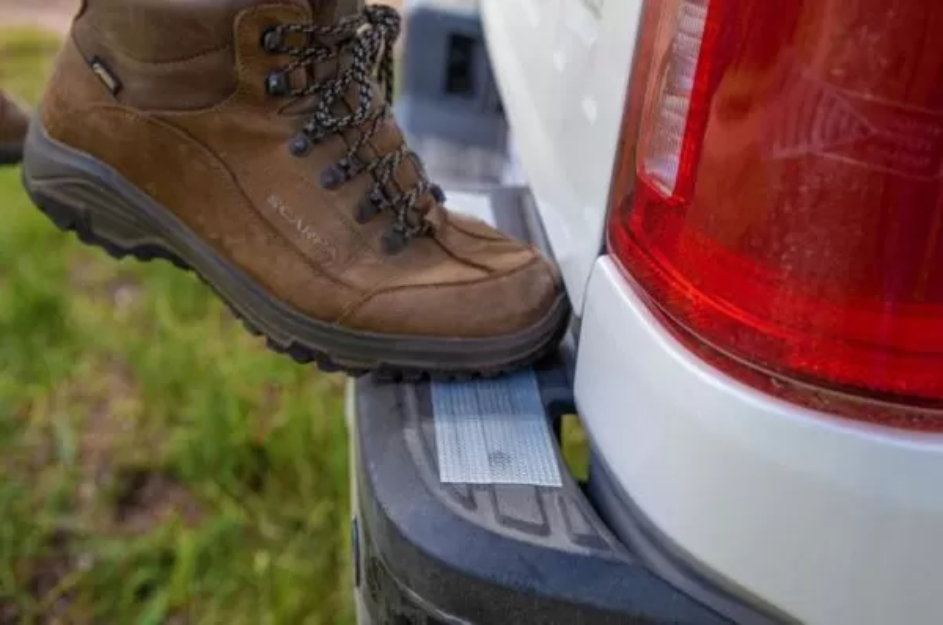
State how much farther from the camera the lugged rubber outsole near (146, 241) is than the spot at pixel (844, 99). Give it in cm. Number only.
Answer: 28.3
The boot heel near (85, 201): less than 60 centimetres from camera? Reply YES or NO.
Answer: NO
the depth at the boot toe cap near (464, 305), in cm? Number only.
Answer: 88.2
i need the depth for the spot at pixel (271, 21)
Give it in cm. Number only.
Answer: 87.8
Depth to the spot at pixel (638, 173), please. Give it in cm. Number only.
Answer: 76.6
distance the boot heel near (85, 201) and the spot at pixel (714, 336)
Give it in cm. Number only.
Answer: 38.6
